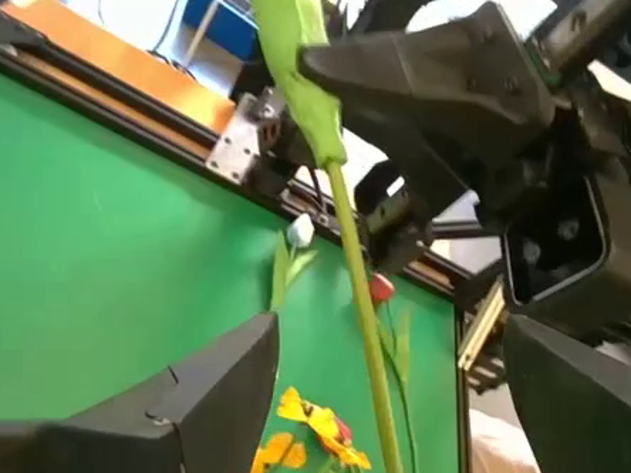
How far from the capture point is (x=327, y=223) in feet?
2.164

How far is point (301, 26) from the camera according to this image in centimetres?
14.5

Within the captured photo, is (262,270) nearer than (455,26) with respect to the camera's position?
No

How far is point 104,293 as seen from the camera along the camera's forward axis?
473mm

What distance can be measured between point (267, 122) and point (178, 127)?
0.402 feet

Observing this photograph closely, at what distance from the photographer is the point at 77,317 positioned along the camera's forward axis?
448 mm

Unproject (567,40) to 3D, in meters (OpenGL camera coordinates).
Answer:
(0.084, 0.065, -0.148)

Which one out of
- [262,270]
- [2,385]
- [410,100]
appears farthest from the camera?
[262,270]

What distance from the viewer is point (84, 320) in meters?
0.450

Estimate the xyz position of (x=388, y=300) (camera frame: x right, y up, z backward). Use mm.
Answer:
(107, -93, -660)

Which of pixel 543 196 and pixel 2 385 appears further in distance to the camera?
pixel 2 385

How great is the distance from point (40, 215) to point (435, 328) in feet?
1.723

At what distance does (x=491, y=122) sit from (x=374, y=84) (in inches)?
1.62

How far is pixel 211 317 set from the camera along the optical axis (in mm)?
514

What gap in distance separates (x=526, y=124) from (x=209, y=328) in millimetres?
427

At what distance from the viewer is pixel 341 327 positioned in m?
0.595

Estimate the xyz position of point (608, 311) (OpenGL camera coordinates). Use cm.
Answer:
(10.4, -2.7, -15.6)

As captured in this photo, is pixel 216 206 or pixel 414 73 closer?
pixel 414 73

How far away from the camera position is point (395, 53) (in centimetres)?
14.8

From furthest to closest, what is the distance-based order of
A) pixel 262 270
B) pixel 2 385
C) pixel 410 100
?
pixel 262 270
pixel 2 385
pixel 410 100

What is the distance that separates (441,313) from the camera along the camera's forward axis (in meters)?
0.707

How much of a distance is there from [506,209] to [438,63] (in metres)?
0.062

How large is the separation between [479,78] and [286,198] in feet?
1.672
